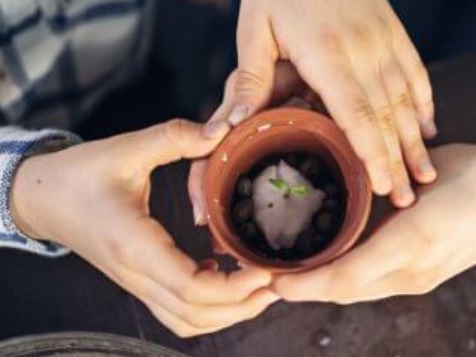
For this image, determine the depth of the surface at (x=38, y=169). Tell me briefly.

The depth is 0.499m.

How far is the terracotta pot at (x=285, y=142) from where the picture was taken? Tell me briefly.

About 0.515m from the camera.

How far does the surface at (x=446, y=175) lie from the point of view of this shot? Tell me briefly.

0.521m.

